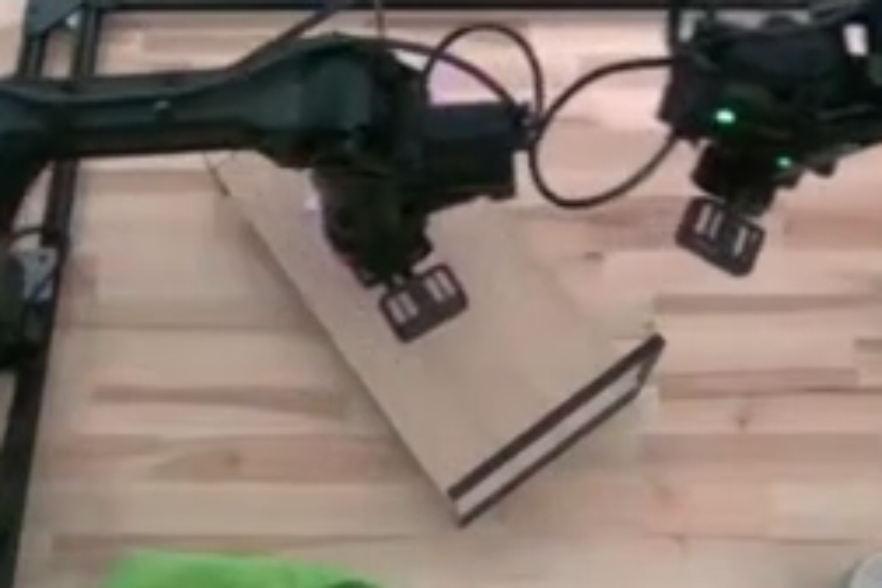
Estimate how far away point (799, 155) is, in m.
0.692
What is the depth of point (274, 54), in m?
0.643
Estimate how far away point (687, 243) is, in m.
0.724
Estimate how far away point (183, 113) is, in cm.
63.7
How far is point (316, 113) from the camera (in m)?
0.619
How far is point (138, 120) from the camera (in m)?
0.637
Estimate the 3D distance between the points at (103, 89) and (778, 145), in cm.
41.0
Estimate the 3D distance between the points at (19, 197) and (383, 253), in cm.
24.6
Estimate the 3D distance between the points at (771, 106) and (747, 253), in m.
0.131
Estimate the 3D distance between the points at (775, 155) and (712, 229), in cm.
6.2
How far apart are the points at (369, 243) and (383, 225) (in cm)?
2.5
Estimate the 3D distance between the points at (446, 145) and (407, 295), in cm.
12.8
